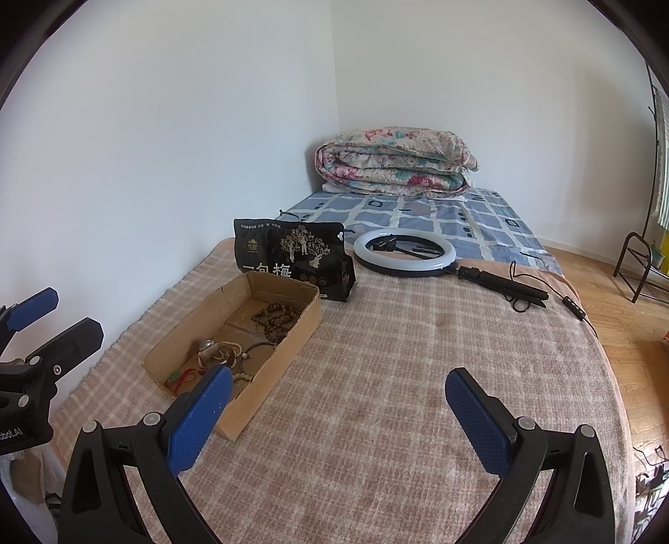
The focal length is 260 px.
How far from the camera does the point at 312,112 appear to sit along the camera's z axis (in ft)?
3.48

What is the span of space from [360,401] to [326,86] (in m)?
1.55

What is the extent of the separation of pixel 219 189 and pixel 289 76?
0.64 metres

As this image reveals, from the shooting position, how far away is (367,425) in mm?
271

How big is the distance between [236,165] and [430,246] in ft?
2.05

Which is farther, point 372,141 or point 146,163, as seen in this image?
point 372,141

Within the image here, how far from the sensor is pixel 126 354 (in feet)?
1.19

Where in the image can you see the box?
[289,339]

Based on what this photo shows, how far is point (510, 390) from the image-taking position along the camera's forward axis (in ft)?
0.91

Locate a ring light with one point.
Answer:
[404,253]

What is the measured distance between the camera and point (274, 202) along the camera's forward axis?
37.11 inches

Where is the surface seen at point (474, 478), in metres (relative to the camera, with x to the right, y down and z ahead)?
(0.150, 0.204, 0.194)

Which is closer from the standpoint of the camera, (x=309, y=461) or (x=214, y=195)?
(x=309, y=461)

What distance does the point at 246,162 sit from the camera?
732 millimetres

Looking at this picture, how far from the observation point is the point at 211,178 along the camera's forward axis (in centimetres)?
60.9

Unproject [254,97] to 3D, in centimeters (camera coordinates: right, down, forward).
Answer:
(-28.1, -65.8, 66.1)

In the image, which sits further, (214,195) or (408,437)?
(214,195)

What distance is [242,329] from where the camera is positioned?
1.338 feet

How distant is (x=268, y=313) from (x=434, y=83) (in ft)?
5.18
